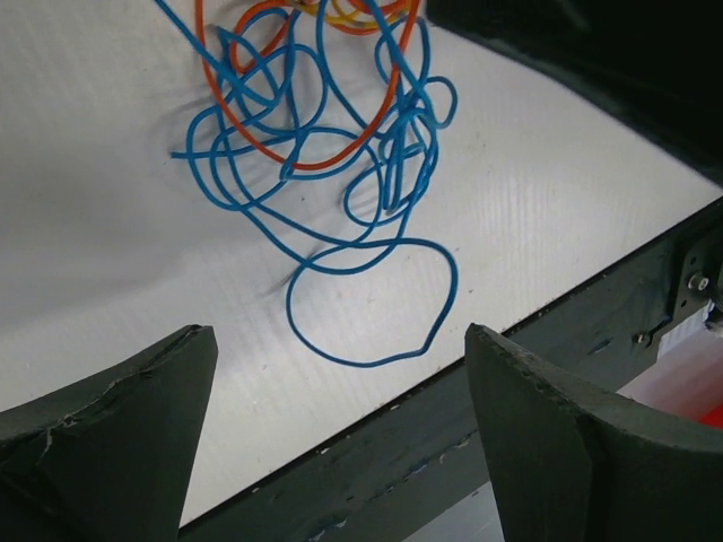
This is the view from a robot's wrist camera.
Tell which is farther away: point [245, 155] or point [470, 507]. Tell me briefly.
It's point [470, 507].
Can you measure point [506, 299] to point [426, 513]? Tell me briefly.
Around 0.169 m.
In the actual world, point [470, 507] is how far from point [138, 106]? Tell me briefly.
It comes to 0.350 m.
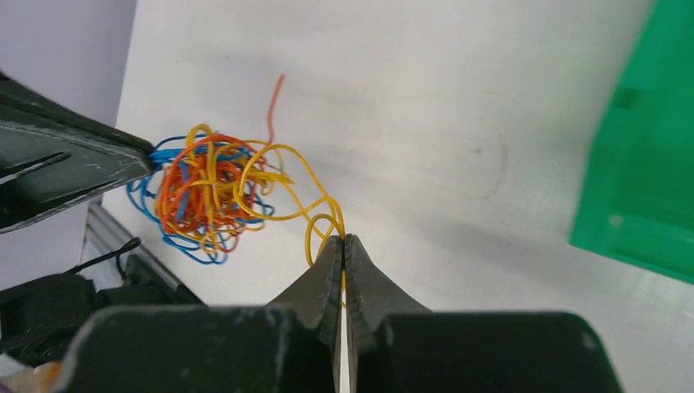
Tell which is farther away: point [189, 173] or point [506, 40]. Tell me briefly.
It's point [506, 40].
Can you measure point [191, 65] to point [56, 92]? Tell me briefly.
Around 0.314 m.
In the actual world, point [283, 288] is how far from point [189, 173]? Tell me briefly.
It comes to 0.181 m.
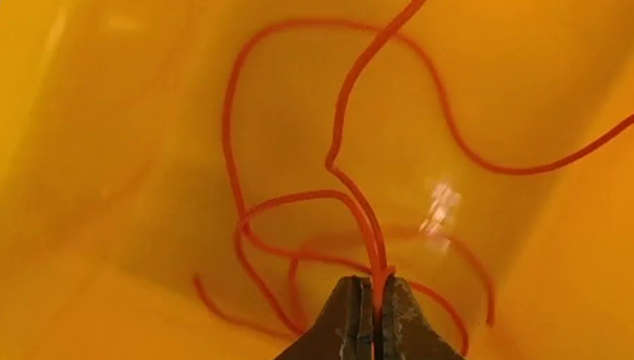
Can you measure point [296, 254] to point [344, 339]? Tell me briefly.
Around 0.068 m.
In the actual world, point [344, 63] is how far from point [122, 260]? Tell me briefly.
It comes to 0.078 m.
